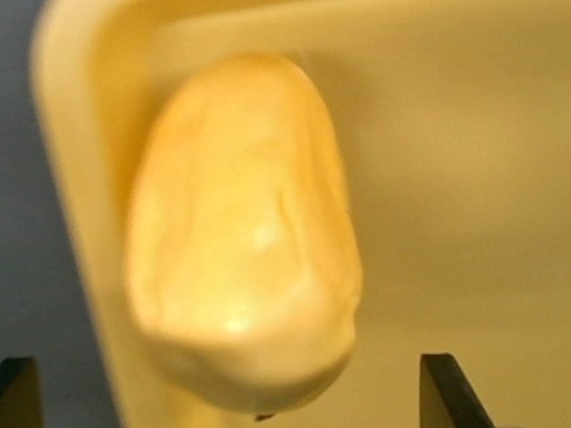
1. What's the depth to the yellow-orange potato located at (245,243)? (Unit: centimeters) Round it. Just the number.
16
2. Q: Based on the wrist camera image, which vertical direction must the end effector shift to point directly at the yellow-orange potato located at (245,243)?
up
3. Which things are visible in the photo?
A rounded, potato-like object, a shallow tray or container, a dark surface and two dark gripper tips are visible.
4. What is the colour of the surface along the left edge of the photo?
Dark grey
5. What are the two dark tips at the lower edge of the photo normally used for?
Gripping objects
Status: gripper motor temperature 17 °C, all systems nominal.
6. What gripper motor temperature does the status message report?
The status message reports a gripper motor temperature of 17 °C.
